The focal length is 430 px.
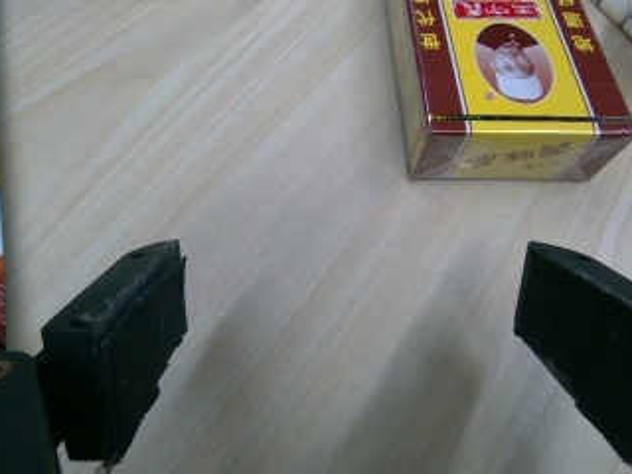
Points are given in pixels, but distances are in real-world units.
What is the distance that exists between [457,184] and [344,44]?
72mm

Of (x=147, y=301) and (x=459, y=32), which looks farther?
(x=459, y=32)

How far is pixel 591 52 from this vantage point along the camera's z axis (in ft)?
0.42

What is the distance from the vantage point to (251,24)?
0.553 feet

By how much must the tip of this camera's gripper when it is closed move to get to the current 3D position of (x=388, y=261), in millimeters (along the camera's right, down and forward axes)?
(12, 0, 11)

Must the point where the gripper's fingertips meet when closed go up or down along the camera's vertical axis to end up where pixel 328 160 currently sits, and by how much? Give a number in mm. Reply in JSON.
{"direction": "up", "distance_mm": 32}

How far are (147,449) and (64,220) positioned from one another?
2.82 inches

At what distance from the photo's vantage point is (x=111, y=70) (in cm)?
15.6

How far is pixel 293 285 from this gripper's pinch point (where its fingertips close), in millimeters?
18

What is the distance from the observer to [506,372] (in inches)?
4.39

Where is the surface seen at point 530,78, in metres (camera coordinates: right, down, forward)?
(0.062, -0.046, 0.124)

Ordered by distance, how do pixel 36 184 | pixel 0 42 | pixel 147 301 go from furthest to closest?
pixel 0 42
pixel 36 184
pixel 147 301

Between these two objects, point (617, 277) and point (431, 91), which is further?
point (431, 91)

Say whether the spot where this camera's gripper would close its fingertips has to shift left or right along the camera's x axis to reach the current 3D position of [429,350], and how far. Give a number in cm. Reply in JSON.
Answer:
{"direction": "right", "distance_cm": 2.1}

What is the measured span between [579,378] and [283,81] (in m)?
0.13

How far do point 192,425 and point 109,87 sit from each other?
11.9 cm

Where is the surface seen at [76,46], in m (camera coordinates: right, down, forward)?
(-0.091, -0.072, 0.161)

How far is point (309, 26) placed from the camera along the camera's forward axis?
0.553ft

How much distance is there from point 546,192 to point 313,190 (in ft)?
0.24

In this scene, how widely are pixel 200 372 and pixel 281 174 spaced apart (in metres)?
0.06

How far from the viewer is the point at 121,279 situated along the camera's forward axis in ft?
0.24

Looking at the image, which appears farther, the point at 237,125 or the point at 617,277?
the point at 237,125

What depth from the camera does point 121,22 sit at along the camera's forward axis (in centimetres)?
16.7

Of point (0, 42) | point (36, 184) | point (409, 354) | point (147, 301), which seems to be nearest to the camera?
point (147, 301)

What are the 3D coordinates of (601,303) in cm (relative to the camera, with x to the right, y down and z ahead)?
(4.8, 1.1, 7.2)

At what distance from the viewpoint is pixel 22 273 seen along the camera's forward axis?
121 millimetres

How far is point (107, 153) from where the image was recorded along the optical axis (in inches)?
5.51
